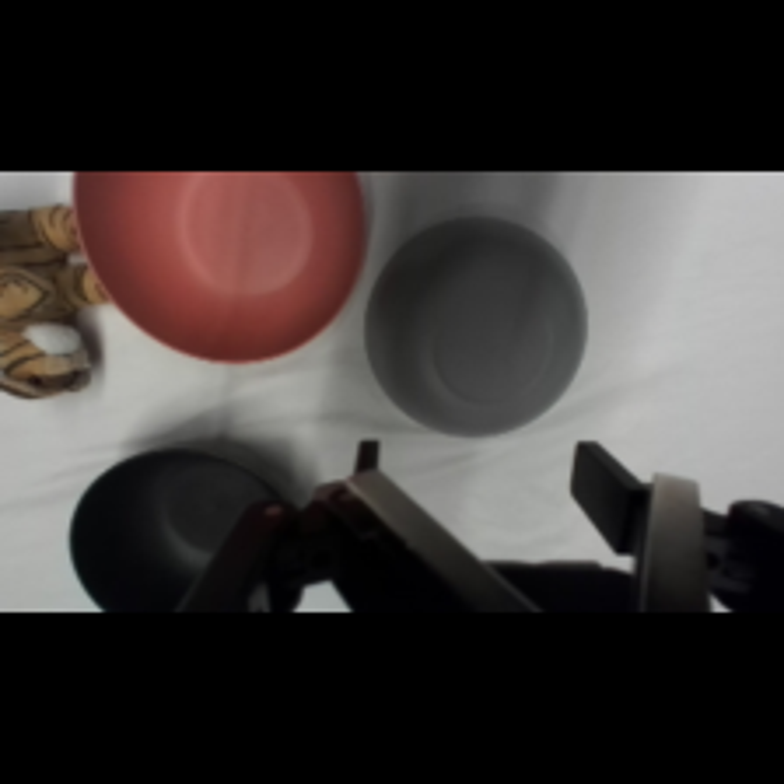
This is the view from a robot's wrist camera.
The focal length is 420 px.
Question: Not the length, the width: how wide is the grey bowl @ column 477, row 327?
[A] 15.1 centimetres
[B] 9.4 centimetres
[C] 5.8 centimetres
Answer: A

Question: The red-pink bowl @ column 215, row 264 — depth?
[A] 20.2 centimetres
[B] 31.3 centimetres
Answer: B

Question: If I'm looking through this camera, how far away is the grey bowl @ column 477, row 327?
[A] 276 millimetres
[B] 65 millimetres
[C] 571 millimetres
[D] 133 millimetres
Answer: A

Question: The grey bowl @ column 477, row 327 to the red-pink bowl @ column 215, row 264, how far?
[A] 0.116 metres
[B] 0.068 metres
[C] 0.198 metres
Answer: C

